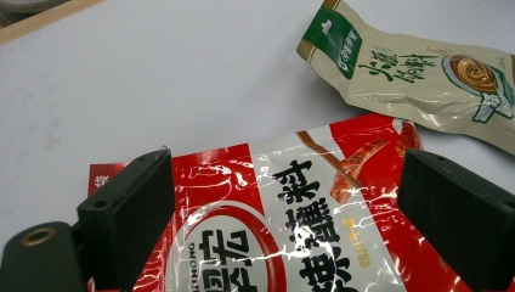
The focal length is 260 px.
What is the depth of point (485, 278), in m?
0.06
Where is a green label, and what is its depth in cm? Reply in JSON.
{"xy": [332, 33], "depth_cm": 21.3}
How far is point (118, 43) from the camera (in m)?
0.28
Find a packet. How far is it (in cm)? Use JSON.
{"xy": [435, 83], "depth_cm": 18.9}
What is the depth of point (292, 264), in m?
0.14
